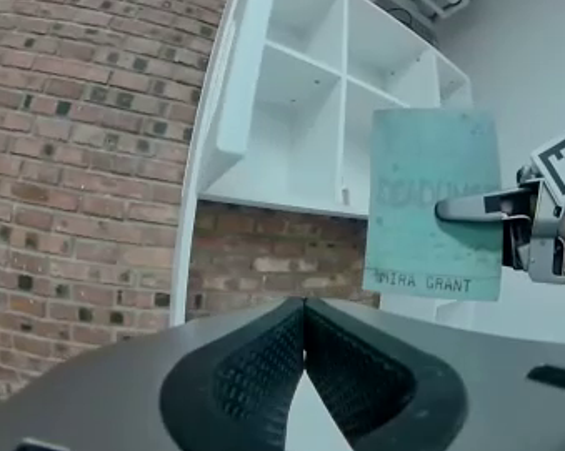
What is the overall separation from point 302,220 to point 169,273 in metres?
0.44

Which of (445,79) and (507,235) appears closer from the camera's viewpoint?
(507,235)

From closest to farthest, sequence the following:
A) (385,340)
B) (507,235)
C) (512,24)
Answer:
(385,340)
(507,235)
(512,24)

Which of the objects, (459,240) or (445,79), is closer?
(459,240)

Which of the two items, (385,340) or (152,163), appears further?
(152,163)

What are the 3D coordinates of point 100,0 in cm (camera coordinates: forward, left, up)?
(49.4, 58.4, 65.5)

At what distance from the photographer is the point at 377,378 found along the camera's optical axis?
0.236ft

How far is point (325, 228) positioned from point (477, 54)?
1.37 m

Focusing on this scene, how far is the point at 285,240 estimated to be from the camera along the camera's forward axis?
32.17 inches

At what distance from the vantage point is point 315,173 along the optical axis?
0.58m

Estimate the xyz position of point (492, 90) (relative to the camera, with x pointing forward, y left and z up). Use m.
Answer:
(0.940, -1.106, 0.671)

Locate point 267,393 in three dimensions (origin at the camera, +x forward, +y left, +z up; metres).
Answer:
(0.089, 0.006, -0.063)

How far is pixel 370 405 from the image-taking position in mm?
76

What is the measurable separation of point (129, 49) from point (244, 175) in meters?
0.52

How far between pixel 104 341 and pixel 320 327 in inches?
30.53

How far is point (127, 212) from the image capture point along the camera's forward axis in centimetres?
62.1

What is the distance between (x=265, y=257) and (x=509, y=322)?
3.530 feet

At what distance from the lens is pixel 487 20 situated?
0.88m

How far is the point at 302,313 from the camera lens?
108mm

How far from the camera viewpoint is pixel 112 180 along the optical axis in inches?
23.47

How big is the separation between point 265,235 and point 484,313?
3.437 feet

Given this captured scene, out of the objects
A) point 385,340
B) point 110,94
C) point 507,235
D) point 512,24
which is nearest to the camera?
point 385,340

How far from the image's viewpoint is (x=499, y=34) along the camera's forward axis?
843mm
